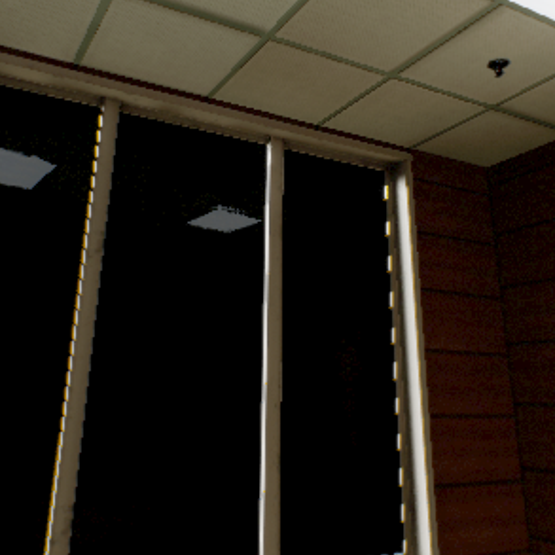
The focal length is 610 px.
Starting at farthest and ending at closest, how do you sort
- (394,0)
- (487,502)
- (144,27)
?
(487,502) > (144,27) > (394,0)

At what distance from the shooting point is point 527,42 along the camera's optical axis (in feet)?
12.2

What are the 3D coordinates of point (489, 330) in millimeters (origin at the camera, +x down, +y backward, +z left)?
(420, -5592, -1897)

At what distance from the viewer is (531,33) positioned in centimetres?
360

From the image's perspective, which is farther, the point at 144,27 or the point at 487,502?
the point at 487,502

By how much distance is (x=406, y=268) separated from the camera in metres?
5.29

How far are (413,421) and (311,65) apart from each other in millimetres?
2914

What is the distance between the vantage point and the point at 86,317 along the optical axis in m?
4.01

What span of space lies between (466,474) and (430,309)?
1.29 m

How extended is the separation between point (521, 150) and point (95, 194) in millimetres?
3811

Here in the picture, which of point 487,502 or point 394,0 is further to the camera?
point 487,502

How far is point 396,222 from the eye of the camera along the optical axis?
543 centimetres

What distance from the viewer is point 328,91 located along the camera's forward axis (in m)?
4.40

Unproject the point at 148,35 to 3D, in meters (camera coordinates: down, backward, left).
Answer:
(-1.56, -3.67, 0.83)

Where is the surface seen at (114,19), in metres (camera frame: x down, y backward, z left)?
(-1.60, -3.51, 1.00)

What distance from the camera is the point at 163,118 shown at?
4.51 meters

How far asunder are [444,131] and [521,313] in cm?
176

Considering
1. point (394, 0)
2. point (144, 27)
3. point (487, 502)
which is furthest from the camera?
point (487, 502)

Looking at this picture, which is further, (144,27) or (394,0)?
(144,27)

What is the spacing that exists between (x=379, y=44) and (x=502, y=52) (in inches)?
32.8

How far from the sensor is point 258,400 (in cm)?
459

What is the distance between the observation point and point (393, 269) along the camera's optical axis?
5371 millimetres

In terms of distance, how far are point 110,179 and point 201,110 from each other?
34.4 inches
